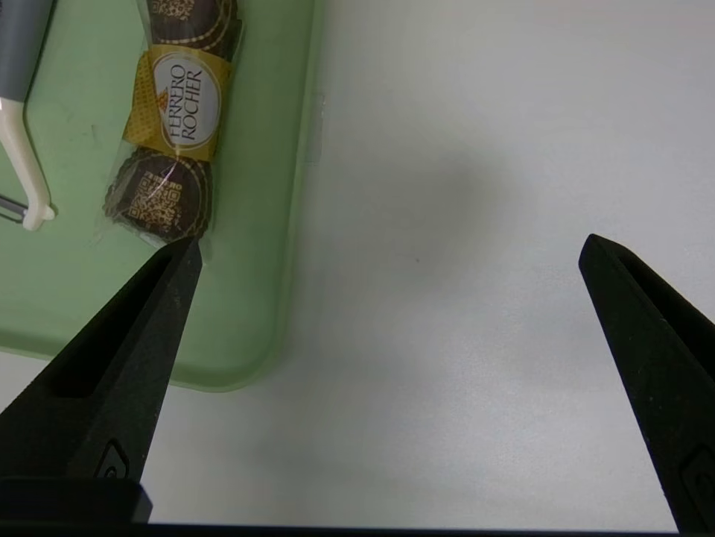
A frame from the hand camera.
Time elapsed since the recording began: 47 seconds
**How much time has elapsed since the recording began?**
The elapsed time is 47 seconds.

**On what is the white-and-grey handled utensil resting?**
On the green tray

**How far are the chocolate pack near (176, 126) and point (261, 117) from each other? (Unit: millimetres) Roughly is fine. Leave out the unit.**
45

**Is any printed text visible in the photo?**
Yes, printed text is visible.

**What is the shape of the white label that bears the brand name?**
The label is oval.

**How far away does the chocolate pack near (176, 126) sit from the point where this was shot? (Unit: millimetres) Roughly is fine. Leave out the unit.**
190

